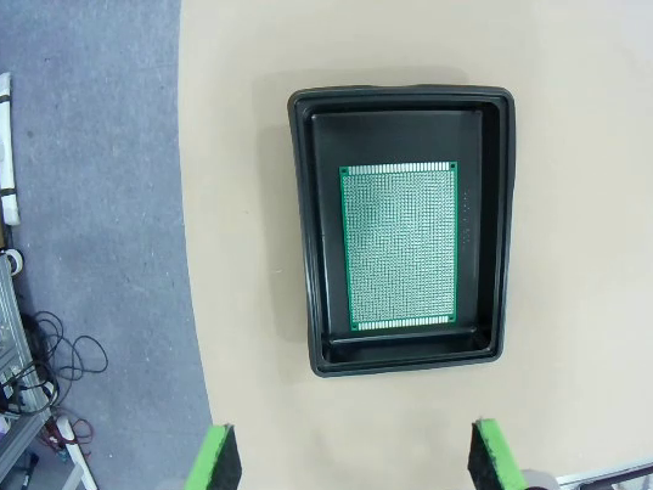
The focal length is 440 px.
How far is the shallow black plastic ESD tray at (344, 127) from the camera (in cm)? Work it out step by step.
Real size ≈ 13.4 cm
Opposite edges: (303, 233), (510, 217)
Size in pixels = sqrt((510 - 303)^2 + (233 - 217)^2) = 208 px
Depth = focal length * real size / size in pixels = 440 * 13.4 / 208 = 28.3 cm
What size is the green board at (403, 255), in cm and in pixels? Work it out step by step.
Real size ≈ 11.8 cm
Opposite edges: (398, 164), (407, 326)
Size in pixels = sqrt((407 - 398)^2 + (326 - 164)^2) = 162 px
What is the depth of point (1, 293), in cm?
101.4
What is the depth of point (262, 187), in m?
0.28
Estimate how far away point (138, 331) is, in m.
1.26
